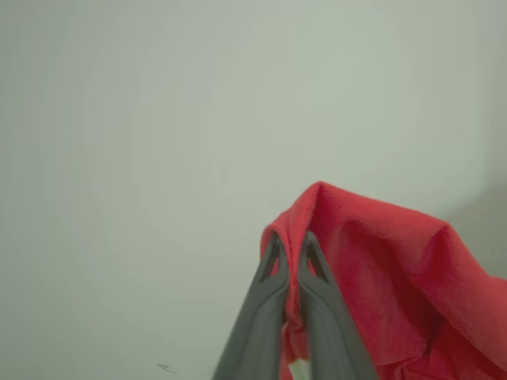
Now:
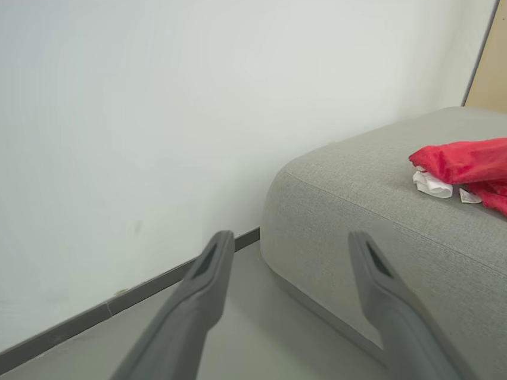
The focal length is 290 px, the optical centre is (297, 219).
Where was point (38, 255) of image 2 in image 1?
[205, 332]
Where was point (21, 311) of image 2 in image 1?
[190, 375]
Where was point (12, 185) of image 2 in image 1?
[196, 283]
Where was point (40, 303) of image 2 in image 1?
[203, 369]
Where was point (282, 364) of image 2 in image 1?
out of view
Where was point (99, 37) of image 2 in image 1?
[251, 183]
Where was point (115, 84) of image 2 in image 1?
[259, 210]
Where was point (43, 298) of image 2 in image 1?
[205, 365]
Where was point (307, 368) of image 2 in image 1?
out of view
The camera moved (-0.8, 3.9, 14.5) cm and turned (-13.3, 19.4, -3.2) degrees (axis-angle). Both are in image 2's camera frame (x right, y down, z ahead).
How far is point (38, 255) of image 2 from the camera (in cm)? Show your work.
Match in image 1: (205, 332)
Lens distortion: too large to triangulate
Estimated depth ≈ 51.1 cm
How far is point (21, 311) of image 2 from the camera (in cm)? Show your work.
Match in image 1: (190, 375)
Lens distortion: too large to triangulate
Estimated depth ≈ 52.3 cm
